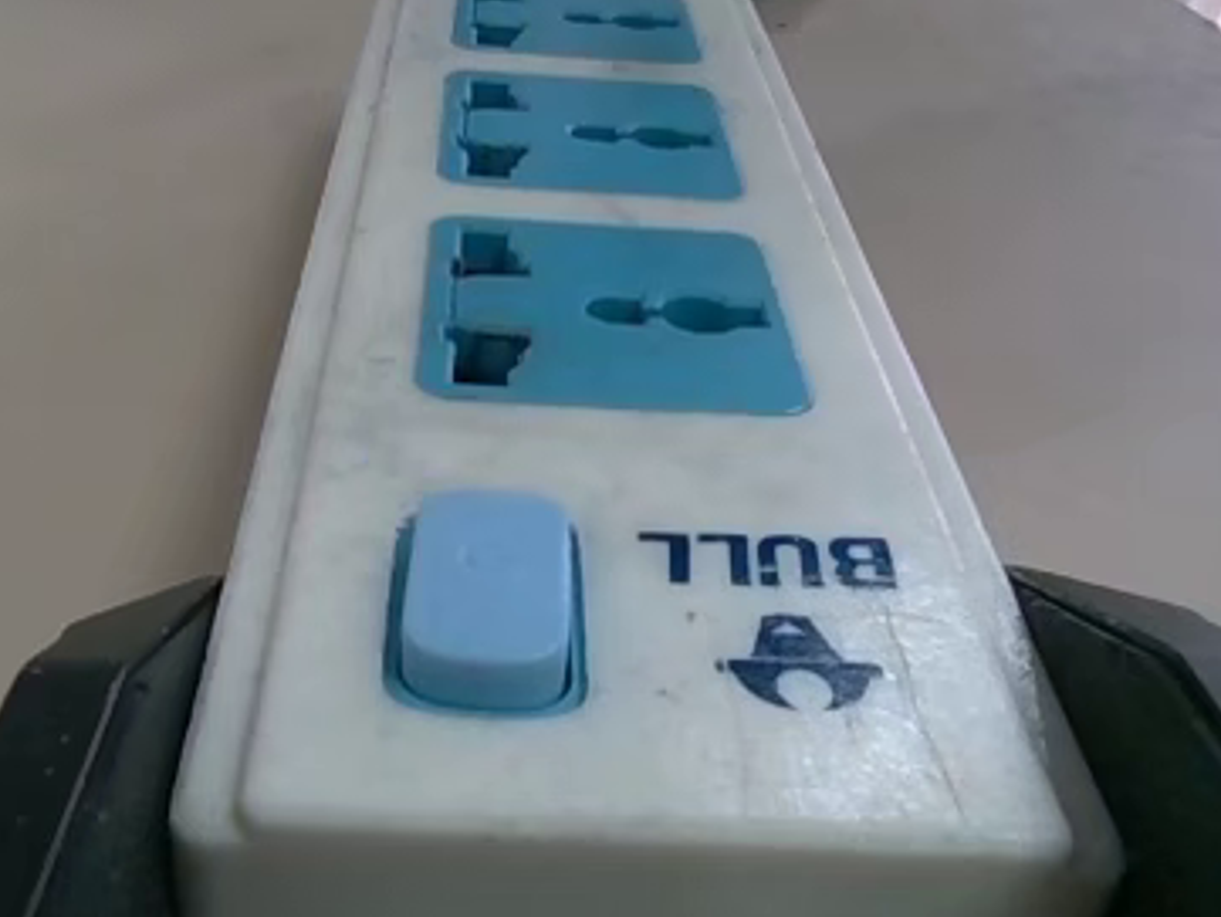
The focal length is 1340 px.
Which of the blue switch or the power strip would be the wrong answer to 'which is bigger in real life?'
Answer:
the blue switch
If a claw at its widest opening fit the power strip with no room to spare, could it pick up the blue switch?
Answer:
yes
